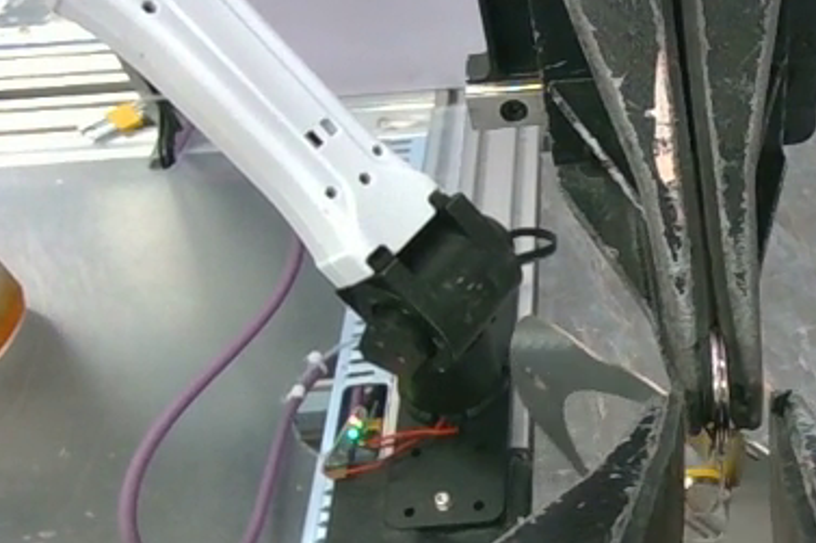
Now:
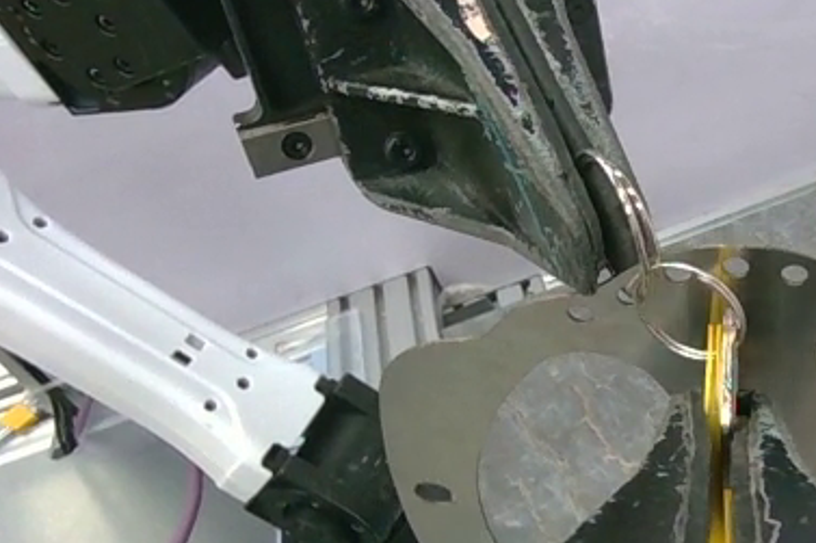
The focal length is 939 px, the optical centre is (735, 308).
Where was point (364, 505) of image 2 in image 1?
[450, 323]
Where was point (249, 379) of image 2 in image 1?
[371, 176]
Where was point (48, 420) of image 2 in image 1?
[152, 128]
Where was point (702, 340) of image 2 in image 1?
moved
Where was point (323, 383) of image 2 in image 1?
[437, 197]
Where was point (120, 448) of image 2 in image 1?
[213, 177]
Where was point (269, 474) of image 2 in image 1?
[370, 272]
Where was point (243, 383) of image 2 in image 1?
[365, 179]
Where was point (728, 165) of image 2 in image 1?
out of view
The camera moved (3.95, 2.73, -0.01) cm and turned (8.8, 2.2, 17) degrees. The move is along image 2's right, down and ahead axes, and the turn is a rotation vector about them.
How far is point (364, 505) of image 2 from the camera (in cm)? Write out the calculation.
Match in image 1: (450, 323)
Lens distortion: small
With the camera's turn undone = (450, 323) rotated by (-8.8, -2.2, -17) degrees = (443, 559)
Parallax in x = 443 - 364 = 79 px
Pixels from centre = 443 - 735 = -292 px
Depth = (focal length · move right - pixels from centre · move ahead) / parallax = (939 · 3.95 - (-292) · (-0.01)) / 79 = (3709.05 - 2.92) / 79 = 3706.13 / 79 = 46.9 cm
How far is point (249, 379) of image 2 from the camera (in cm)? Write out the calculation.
Match in image 1: (371, 176)
Lens distortion: small
With the camera's turn undone = (371, 176) rotated by (-8.8, -2.2, -17) degrees = (328, 437)
Parallax in x = 328 - 249 = 79 px
Pixels from centre = 328 - 735 = -407 px
Depth = (focal length · move right - pixels from centre · move ahead) / parallax = (939 · 3.95 - (-407) · (-0.01)) / 79 = (3709.05 - 4.07) / 79 = 3704.98 / 79 = 46.9 cm
